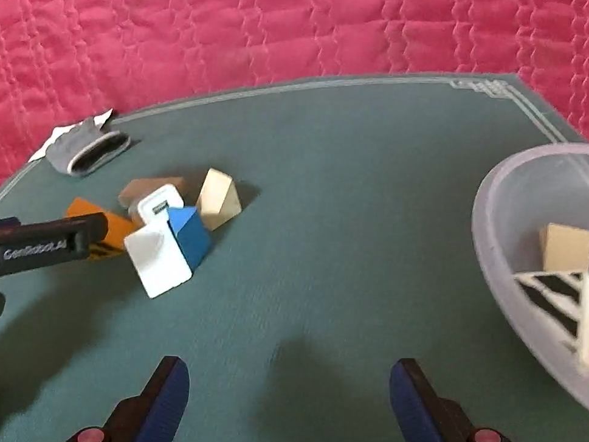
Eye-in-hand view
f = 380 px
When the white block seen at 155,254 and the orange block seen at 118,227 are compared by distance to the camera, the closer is the white block.
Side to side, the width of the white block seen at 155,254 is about 31 mm.
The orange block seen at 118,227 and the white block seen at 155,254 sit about 65 mm from each other.
